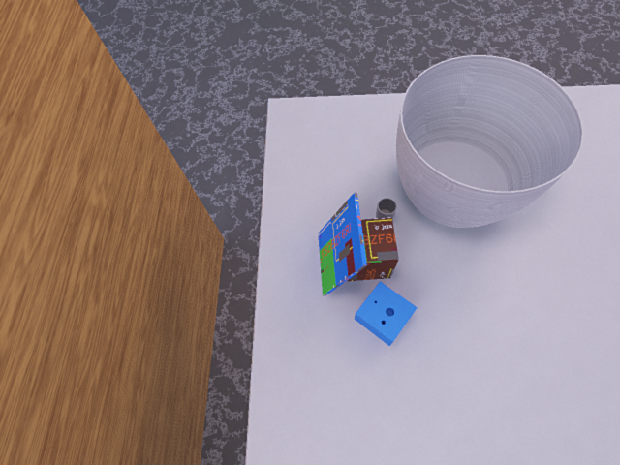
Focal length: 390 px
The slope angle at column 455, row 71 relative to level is 88 degrees.
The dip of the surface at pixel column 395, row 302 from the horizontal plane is 1 degree.
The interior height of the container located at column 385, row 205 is 37 mm.
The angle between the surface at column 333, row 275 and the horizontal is 66 degrees.
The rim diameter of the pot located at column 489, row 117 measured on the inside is 247 mm.
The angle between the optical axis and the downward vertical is 25 degrees.
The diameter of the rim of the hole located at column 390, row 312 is 13 mm.
